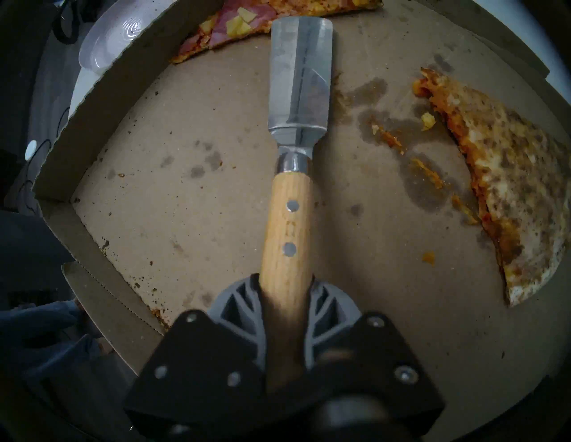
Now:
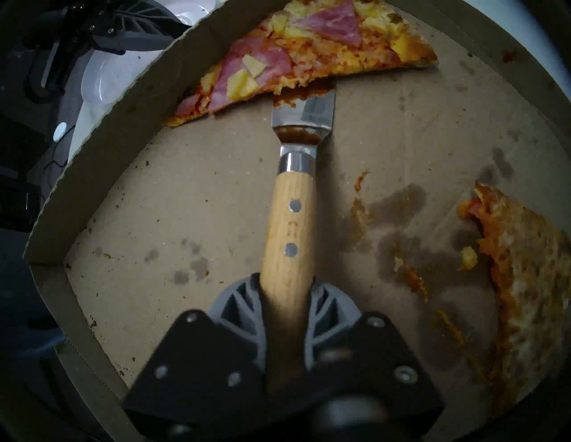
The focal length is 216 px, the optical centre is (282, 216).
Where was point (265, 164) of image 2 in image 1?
[261, 76]
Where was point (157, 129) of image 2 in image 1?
[164, 66]
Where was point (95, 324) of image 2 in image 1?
[107, 243]
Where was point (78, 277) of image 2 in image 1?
[88, 206]
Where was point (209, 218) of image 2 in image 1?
[217, 121]
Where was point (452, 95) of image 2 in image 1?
[396, 24]
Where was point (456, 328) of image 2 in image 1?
[433, 174]
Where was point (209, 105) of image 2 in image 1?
[209, 42]
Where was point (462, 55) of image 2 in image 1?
[402, 1]
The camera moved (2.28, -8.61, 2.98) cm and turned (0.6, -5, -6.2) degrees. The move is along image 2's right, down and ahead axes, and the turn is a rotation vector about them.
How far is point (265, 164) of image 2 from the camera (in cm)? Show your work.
Match in image 1: (261, 76)
Lens distortion: too large to triangulate
Depth by eye ≈ 15.4 cm
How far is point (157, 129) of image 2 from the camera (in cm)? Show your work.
Match in image 1: (164, 66)
Lens distortion: too large to triangulate
Depth by eye ≈ 17.4 cm
